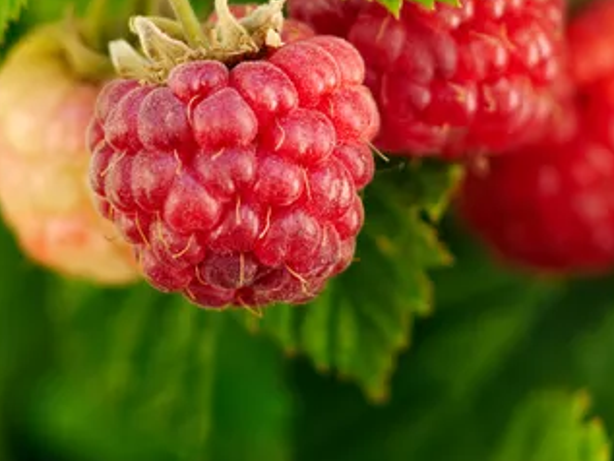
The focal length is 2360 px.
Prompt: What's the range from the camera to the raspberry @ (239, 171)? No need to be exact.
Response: 15 centimeters.

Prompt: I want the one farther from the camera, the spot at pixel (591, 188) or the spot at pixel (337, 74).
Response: The spot at pixel (591, 188).

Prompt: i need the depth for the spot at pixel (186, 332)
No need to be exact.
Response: 20 centimeters.

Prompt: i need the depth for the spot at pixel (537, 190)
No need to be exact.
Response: 22 centimeters.

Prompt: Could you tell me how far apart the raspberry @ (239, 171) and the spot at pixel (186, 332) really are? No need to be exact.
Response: 5 centimeters.

